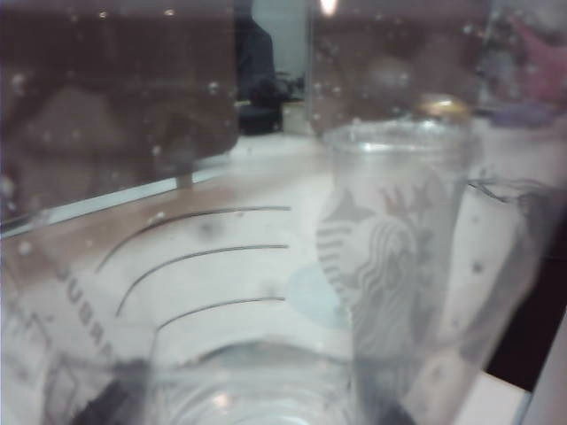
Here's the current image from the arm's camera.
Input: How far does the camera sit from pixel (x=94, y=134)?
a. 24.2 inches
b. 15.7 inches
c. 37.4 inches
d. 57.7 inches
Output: a. 24.2 inches
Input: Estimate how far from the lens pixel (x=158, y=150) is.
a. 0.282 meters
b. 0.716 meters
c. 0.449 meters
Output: b. 0.716 meters
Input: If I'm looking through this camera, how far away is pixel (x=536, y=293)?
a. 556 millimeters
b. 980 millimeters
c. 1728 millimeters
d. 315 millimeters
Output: d. 315 millimeters
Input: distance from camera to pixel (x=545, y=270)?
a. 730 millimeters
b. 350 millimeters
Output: b. 350 millimeters
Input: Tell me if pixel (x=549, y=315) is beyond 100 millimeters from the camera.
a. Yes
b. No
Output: a. Yes
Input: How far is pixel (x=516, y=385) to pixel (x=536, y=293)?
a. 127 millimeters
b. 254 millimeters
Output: a. 127 millimeters
